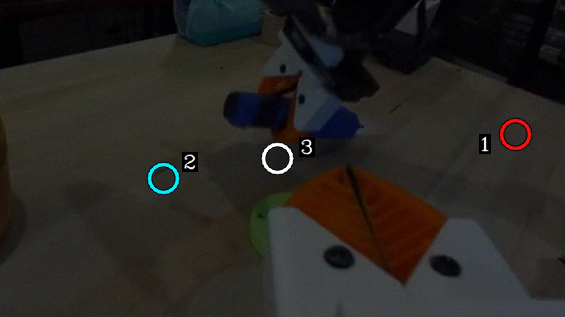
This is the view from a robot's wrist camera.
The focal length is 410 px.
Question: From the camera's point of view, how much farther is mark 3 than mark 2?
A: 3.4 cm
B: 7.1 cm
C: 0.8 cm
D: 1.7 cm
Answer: B

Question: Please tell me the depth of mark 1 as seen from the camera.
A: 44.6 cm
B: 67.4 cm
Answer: B

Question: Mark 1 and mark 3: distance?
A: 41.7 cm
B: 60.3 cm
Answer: A

